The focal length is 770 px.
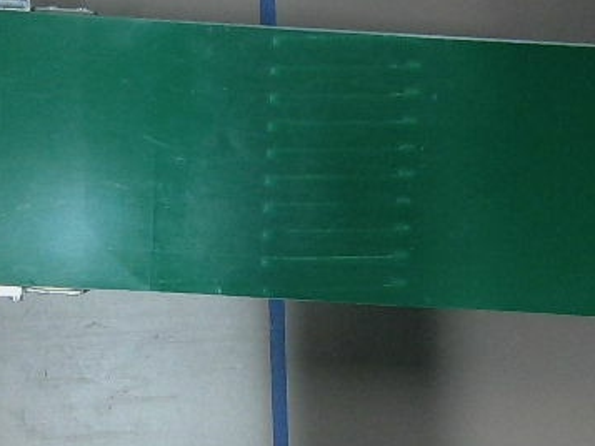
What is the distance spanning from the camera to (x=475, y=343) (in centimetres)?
51.5

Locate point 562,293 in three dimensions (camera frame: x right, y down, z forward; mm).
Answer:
(148, 40, 440)

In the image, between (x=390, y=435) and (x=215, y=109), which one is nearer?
(x=215, y=109)

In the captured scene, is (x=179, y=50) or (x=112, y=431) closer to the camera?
(x=179, y=50)

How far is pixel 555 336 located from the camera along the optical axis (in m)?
0.517

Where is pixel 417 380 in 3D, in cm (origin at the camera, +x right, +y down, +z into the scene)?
(7.9, 10.4, 51.4)

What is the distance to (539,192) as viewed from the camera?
0.436 m

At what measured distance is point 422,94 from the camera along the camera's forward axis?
0.429m

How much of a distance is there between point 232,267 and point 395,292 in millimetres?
92

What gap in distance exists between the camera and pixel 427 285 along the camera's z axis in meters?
0.434

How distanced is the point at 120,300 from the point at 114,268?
0.261ft

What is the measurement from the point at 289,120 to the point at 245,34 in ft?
0.173

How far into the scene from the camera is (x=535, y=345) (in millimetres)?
517

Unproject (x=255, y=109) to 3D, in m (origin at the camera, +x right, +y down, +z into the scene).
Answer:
(-0.023, -0.063, 0.424)

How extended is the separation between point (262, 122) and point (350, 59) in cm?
5.9

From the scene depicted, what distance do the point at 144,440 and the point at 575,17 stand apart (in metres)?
0.392

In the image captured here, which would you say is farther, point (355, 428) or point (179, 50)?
point (355, 428)

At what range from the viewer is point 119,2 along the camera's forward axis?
19.11 inches

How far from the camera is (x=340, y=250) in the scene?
0.431 metres

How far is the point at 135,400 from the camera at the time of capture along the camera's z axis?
0.504 metres

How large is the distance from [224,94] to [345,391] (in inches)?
8.50
